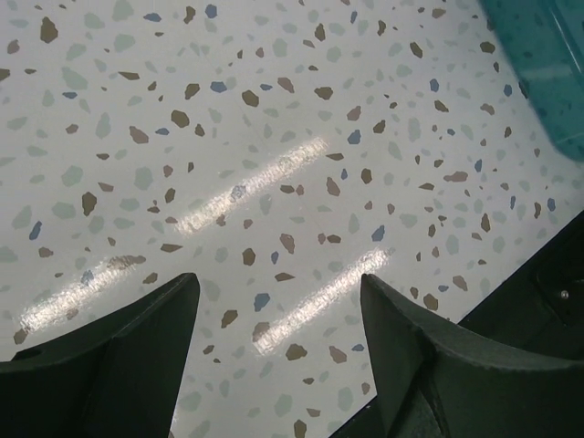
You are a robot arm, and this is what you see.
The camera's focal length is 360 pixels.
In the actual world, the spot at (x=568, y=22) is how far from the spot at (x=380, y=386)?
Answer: 0.412 metres
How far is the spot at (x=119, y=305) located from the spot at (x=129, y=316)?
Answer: 0.234 metres
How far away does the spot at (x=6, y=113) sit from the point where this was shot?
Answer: 0.301 metres
